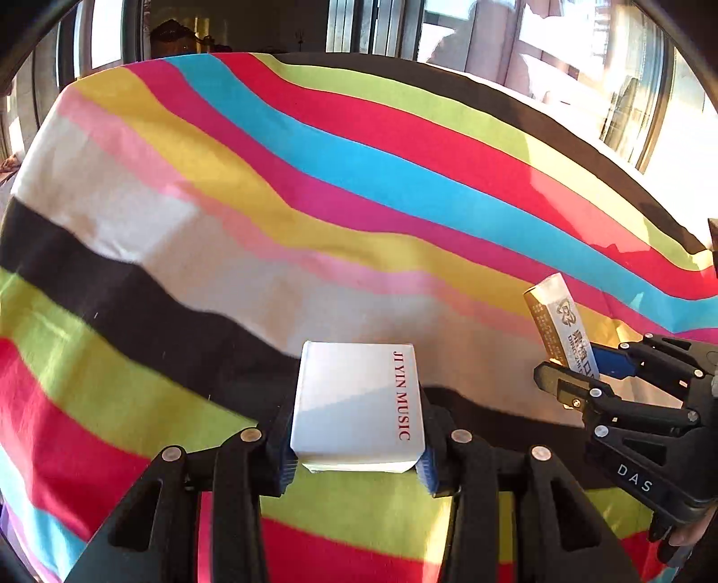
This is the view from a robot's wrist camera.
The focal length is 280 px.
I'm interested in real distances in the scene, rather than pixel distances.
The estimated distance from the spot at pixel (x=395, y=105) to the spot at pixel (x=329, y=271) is 0.244 m.
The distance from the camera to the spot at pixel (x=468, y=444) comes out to 0.070 m.
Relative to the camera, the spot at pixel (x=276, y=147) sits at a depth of 0.221 m.
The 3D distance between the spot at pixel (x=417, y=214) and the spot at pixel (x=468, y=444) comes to 0.209 m.
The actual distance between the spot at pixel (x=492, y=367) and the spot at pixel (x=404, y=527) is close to 0.096 m.
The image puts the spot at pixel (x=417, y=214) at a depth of 0.235 m.
